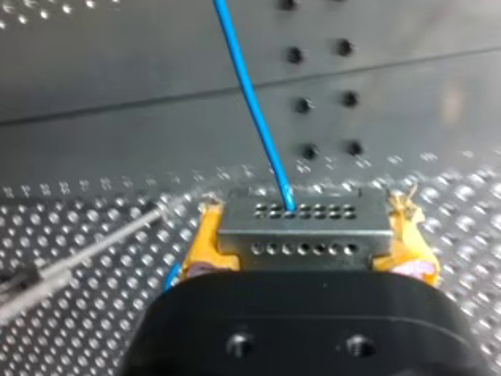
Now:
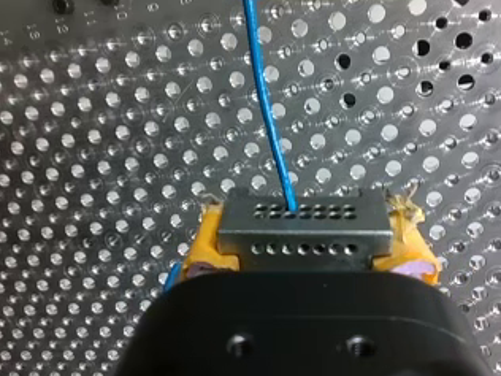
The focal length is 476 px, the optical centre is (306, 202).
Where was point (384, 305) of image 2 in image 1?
on the gripper
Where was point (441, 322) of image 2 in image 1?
on the gripper
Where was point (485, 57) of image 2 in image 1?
out of view
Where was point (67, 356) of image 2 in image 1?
out of view
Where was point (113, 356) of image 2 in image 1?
out of view
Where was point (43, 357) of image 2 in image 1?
out of view
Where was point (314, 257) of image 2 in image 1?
moved
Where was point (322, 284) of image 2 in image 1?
on the gripper
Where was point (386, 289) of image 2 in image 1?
on the gripper
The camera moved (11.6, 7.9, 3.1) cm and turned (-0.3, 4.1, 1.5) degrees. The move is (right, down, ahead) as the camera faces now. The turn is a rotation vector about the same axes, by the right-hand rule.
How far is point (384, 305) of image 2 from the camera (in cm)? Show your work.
Match in image 1: it moves with the camera, so can't triangulate
Depth ≈ 8.3 cm
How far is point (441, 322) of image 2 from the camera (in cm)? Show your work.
Match in image 1: it moves with the camera, so can't triangulate
Depth ≈ 8.1 cm
